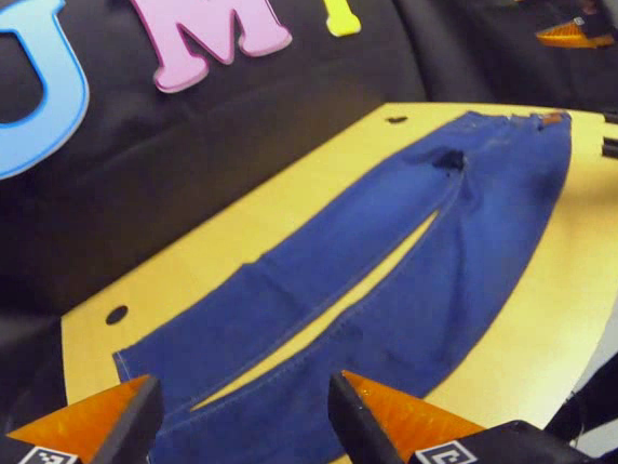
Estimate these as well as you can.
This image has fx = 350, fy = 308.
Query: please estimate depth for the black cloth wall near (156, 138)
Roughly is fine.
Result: 0.53 meters.
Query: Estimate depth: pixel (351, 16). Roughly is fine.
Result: 0.71 meters.
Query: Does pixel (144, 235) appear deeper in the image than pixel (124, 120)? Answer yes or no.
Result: Yes.
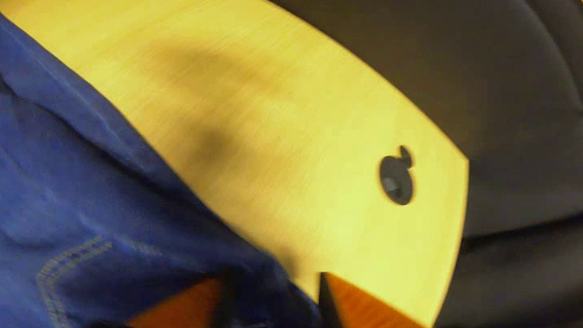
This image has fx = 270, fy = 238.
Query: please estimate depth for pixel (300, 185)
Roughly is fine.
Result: 0.20 meters.
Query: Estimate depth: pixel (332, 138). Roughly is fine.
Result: 0.24 meters.
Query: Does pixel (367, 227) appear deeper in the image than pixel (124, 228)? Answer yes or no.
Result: Yes.
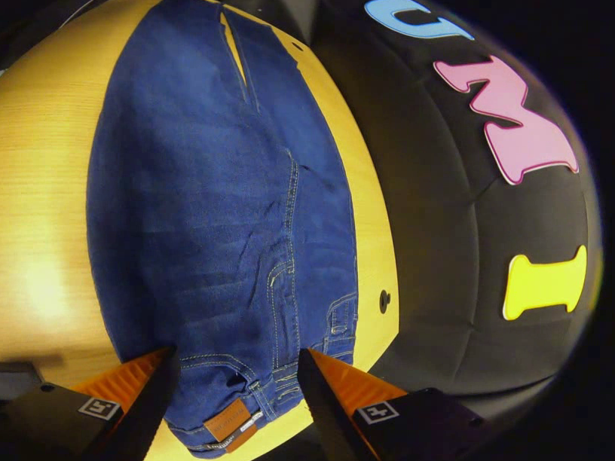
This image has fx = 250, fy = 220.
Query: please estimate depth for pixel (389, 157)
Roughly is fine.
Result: 0.62 meters.
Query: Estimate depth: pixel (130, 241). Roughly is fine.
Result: 0.14 meters.
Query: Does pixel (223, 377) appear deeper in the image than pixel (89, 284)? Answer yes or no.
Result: Yes.
